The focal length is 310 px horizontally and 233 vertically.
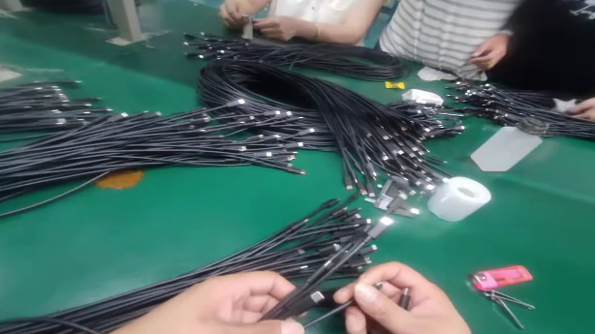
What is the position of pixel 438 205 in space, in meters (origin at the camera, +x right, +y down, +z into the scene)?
(0.201, 0.073, 0.420)

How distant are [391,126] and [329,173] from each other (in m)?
0.167

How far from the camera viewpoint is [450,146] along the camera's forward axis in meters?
0.617

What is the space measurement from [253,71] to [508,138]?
0.480 metres

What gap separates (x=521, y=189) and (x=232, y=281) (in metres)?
0.584

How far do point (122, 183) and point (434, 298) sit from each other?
0.373 meters

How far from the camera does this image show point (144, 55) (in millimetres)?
674

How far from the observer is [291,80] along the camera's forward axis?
1.902ft

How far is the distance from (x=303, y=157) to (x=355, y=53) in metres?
0.645

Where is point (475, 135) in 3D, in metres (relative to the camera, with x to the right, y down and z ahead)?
(0.405, -0.095, 0.679)

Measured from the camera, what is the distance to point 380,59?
34.78 inches

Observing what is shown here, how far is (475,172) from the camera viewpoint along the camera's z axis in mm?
558

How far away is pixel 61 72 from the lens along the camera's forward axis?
0.557 metres

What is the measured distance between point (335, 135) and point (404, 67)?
0.558 meters

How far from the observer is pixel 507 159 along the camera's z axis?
1.690 feet

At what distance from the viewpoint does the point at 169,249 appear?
32.1 centimetres

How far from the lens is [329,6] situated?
0.990 metres

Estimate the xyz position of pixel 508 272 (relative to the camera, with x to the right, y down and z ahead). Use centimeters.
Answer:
(25.9, 17.2, 35.3)
